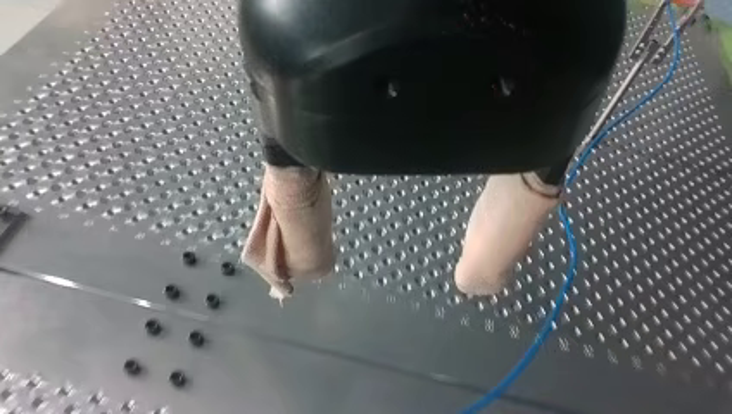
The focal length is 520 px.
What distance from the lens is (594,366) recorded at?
0.410 m

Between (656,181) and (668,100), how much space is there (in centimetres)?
16.6

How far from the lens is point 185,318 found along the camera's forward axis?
1.227ft

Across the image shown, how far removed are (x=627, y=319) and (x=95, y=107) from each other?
19.98 inches

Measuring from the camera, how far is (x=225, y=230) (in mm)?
427

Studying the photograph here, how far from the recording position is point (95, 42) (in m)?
0.543

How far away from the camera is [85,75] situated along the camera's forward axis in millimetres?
510

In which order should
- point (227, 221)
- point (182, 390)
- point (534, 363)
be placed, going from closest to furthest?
point (182, 390), point (534, 363), point (227, 221)

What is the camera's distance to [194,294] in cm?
38.7

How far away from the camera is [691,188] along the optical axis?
56.2cm

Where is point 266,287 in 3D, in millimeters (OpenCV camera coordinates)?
(-81, 49, 401)

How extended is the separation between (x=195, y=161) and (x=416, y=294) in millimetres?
228

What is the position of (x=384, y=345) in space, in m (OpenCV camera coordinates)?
(0.009, 0.091, 0.389)

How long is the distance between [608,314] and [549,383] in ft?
0.303

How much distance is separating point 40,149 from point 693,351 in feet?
1.872

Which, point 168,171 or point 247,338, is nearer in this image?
point 247,338

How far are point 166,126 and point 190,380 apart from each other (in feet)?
0.815

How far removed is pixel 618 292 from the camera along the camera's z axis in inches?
18.07

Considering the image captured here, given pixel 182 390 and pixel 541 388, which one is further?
pixel 541 388

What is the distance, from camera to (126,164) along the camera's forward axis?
45.2 centimetres

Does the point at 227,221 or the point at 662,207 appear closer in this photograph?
the point at 227,221

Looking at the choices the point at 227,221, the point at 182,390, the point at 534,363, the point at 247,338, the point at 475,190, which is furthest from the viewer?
the point at 475,190

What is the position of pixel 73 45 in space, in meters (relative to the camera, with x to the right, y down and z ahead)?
(-0.302, -0.180, 0.532)
